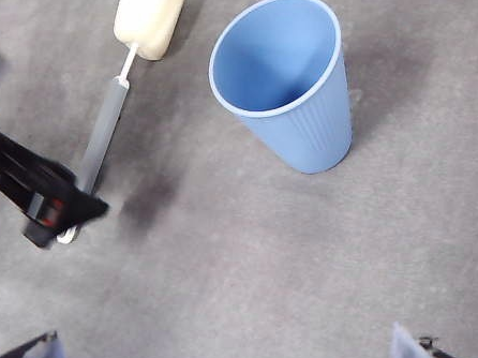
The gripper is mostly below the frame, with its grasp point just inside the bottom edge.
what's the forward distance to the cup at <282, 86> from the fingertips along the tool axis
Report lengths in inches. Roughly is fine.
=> 10 inches in the pointing direction.
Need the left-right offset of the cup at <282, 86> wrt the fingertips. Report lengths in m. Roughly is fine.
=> Something like 0.04 meters right.
